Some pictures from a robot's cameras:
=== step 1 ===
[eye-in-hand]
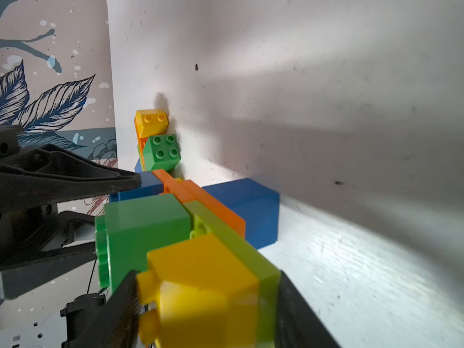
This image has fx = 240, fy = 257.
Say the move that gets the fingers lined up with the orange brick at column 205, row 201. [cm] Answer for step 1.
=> Move 0.0 cm right and 0.8 cm up.
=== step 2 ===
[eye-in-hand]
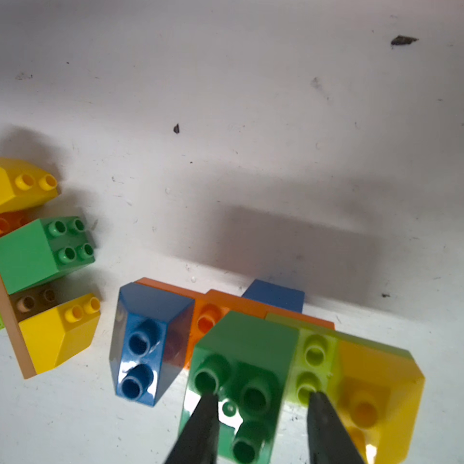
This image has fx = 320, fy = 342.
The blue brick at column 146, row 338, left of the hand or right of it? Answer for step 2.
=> Left, no doubt.
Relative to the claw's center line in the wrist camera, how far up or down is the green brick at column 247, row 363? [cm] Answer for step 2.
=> Estimate: 1.0 cm up.
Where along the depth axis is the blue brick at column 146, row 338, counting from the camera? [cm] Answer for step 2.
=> 11.7 cm, roughly.
